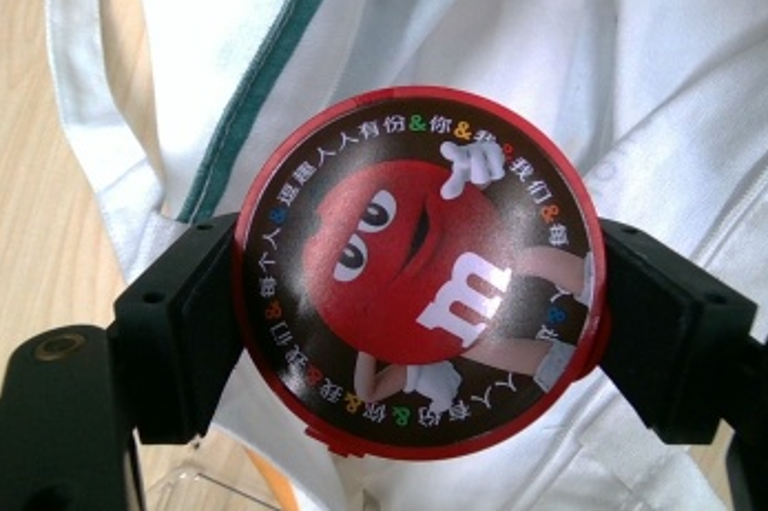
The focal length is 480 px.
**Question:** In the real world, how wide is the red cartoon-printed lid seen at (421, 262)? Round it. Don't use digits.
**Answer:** Two inches

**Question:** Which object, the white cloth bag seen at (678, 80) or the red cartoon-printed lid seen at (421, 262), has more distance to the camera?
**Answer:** The white cloth bag

